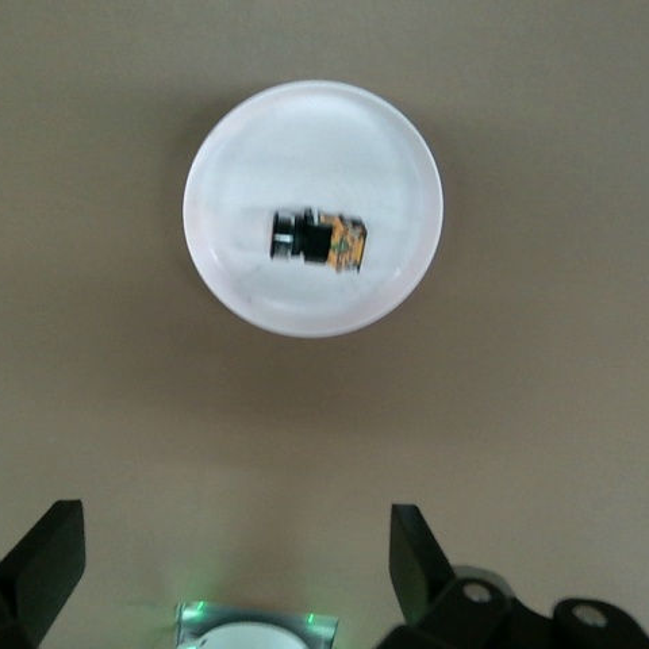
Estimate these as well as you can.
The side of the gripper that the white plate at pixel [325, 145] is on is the right.
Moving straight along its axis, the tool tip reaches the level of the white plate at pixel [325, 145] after 0.217 m.
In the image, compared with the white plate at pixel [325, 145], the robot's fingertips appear lower.
